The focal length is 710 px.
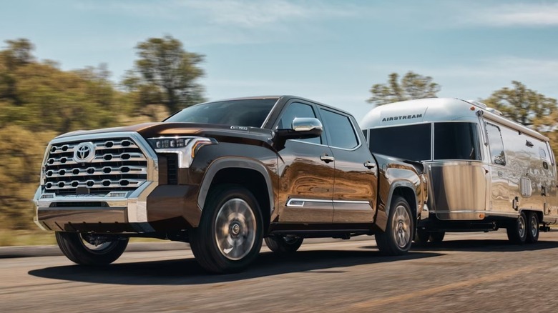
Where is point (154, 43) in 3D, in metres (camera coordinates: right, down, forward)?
(-4.57, -4.15, 25.92)

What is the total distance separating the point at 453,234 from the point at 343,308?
1620cm

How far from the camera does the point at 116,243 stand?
26.4ft

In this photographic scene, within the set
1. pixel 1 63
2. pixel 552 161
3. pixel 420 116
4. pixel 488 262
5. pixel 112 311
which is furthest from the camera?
pixel 1 63

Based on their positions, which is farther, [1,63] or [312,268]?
[1,63]

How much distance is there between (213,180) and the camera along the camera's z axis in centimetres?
682

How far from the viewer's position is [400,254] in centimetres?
1011

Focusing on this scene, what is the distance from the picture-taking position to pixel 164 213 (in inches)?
246

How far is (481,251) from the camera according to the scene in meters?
11.3

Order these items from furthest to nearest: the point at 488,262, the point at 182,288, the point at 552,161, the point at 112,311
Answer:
the point at 552,161 → the point at 488,262 → the point at 182,288 → the point at 112,311

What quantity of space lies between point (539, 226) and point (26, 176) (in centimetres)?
1179

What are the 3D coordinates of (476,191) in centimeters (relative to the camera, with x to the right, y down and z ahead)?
(343, 60, 1229)

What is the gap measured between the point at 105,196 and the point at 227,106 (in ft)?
7.51

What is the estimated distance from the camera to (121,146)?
6473mm

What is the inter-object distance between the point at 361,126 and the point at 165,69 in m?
13.3

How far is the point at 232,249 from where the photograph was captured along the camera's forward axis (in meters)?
6.89

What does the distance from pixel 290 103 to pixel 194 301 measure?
350cm

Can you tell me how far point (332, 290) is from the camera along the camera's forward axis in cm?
593

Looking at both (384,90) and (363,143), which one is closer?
(363,143)

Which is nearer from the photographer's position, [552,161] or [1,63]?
[552,161]

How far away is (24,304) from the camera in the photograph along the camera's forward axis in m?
5.05

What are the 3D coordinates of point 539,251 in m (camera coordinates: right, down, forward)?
(4.07, 1.49, 11.05)

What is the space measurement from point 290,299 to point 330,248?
23.0ft
